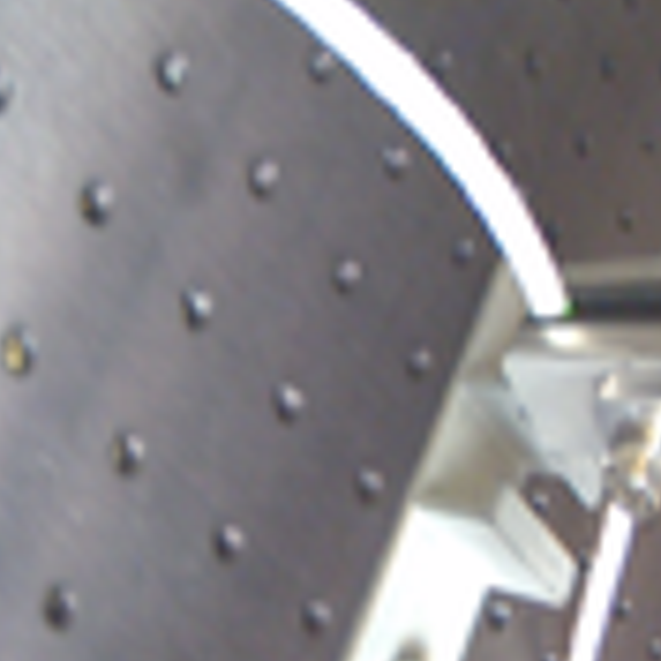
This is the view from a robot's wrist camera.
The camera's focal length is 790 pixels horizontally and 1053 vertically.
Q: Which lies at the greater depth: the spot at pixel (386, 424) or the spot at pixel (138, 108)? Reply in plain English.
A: I'd go with the spot at pixel (386, 424).
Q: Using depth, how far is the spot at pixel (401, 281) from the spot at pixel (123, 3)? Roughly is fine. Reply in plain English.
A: 76 mm or so.
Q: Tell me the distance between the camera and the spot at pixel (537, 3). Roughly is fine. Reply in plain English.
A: The depth is 206 mm.
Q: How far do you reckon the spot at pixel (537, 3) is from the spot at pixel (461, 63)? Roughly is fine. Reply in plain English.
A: It comes to 35 mm.
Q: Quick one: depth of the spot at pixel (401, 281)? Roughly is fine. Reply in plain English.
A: Looks like 177 mm.
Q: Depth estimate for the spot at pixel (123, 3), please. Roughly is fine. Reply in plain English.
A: I'd say 142 mm.
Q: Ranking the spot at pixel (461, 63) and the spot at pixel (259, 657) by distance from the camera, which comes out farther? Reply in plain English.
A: The spot at pixel (461, 63).
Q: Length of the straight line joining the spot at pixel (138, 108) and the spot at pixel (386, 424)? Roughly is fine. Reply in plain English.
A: Approximately 74 mm.
